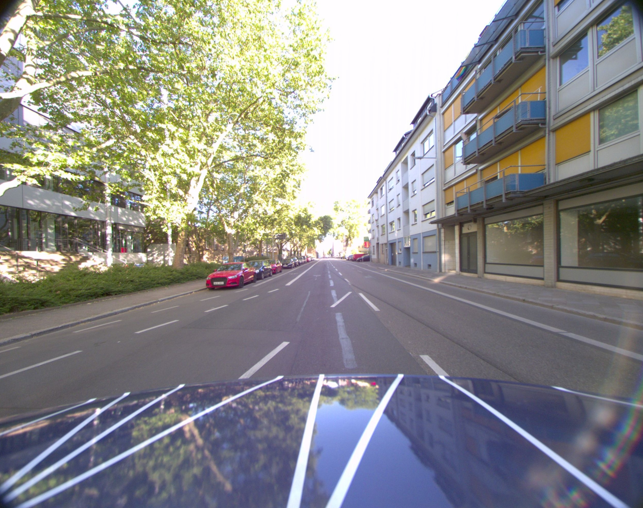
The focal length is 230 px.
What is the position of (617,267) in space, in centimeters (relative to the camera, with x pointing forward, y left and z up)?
(1267, -1621, -73)

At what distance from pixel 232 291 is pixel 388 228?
82.2 ft

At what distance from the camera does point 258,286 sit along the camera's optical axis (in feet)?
45.1

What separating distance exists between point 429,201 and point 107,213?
26.3 metres

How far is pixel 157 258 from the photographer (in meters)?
37.1

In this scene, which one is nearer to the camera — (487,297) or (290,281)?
(487,297)

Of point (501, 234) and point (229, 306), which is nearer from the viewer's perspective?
point (229, 306)

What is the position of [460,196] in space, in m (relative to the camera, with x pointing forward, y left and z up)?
(14.96, -8.93, 3.66)

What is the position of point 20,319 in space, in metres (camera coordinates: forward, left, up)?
(6.59, 8.51, -1.84)

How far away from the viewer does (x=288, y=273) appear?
78.4 feet

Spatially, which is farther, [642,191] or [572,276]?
[572,276]

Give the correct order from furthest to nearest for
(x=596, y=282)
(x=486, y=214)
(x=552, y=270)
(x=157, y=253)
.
1. (x=157, y=253)
2. (x=486, y=214)
3. (x=552, y=270)
4. (x=596, y=282)

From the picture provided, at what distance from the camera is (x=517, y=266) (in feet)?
34.5

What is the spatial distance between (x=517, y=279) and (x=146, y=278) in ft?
59.2

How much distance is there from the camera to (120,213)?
2473 cm

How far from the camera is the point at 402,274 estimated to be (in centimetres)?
1943

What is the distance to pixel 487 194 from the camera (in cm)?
1038

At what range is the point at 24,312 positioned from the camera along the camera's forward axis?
676cm

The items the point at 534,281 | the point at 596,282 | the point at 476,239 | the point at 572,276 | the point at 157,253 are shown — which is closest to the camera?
the point at 596,282

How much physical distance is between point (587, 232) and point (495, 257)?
517 cm

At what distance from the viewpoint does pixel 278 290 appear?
38.7 feet

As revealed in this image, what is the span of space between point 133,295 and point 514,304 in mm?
15187

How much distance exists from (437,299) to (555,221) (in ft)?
17.7
